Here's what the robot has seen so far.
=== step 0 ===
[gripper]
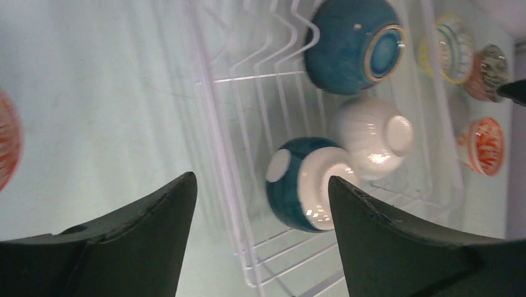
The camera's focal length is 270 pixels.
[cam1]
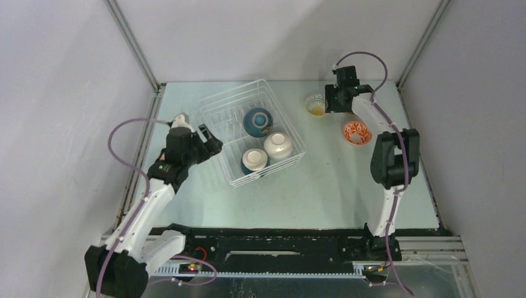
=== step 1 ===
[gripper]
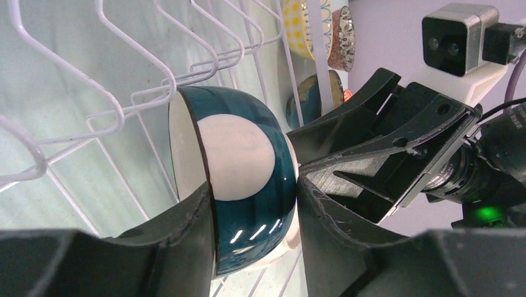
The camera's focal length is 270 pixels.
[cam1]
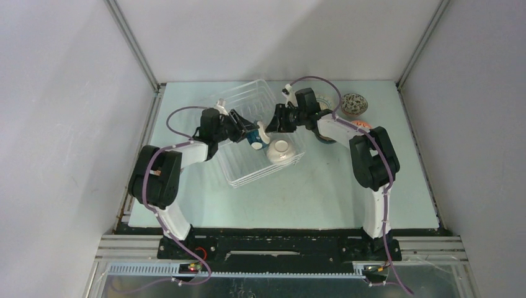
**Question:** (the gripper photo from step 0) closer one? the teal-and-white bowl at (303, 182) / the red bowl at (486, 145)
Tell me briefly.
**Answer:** Going with the teal-and-white bowl.

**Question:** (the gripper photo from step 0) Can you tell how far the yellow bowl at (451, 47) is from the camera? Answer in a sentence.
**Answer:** It's 0.503 m away.

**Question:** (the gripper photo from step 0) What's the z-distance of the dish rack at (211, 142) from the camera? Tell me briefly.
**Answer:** Roughly 0.308 m.

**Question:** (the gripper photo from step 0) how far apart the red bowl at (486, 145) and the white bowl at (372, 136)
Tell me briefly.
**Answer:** approx 0.393 m

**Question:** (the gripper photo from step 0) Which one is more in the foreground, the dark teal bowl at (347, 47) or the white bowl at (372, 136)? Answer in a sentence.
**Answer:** That's the dark teal bowl.

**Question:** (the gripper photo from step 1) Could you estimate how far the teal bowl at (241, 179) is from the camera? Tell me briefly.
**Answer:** Around 0.122 m.

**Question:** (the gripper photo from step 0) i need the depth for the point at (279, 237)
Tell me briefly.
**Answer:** Maybe 0.345 m.

